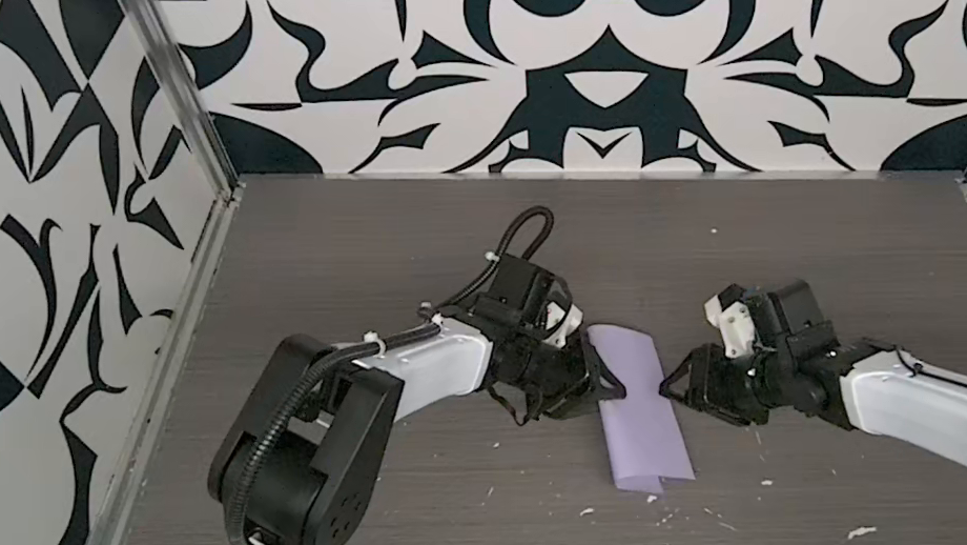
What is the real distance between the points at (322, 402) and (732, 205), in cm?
84.9
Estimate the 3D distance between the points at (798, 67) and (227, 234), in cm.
88.6
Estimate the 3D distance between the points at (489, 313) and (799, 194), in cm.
66.2
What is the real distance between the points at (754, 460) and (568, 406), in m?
0.24
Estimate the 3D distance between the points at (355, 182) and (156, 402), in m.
0.43
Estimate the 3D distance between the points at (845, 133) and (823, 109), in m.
0.06
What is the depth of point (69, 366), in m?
0.91
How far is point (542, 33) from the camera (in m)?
1.10
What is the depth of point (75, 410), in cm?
91.5
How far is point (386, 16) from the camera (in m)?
1.07
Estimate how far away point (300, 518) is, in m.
0.51
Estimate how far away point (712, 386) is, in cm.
82.9
